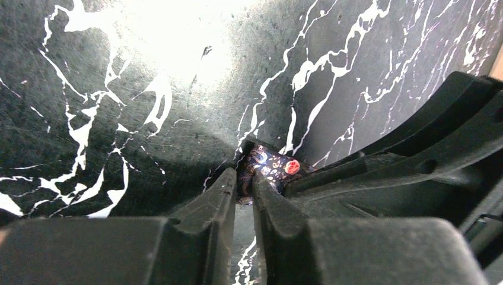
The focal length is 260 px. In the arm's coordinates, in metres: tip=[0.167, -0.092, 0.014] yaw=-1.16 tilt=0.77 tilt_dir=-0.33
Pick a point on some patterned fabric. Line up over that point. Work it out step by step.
Patterned fabric: at (280, 167)
Spot straight below the gripper: (241, 174)
Error right in the picture ≈ 0.026 m
Error up in the picture ≈ 0.000 m
Picture right, in the arm's axes = (cos(yaw), sin(yaw)) = (cos(-1.16), sin(-1.16)) = (0.399, -0.917)
Picture up, in the arm's axes = (-sin(yaw), cos(yaw)) = (0.917, 0.399)
Move = error right × picture right + error up × picture up = 0.026 × (0.399, -0.917) + 0.000 × (0.917, 0.399) = (0.010, -0.024) m
Target = tip + move = (0.167, -0.092) + (0.010, -0.024) = (0.177, -0.116) m
Distance to move = √(0.010² + (-0.024)²) = 0.026 m
Lined up to begin with (within 0.02 m)? 0.026 ≥ 0.02, so no
